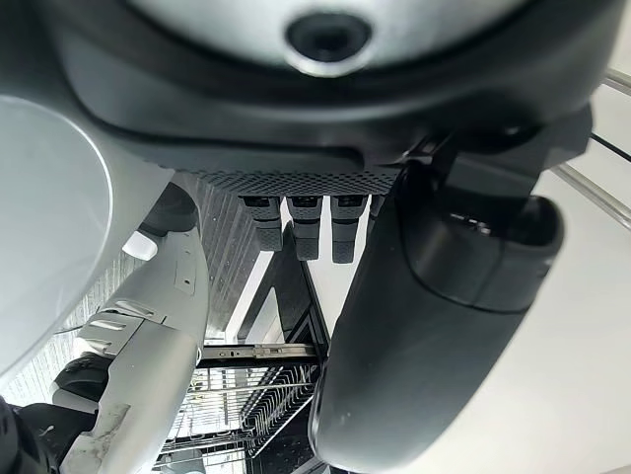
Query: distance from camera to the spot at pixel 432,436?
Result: ~8.2 centimetres.
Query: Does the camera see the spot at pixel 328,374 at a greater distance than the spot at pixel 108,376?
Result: No.
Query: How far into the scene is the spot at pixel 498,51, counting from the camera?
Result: ~4.1 centimetres.
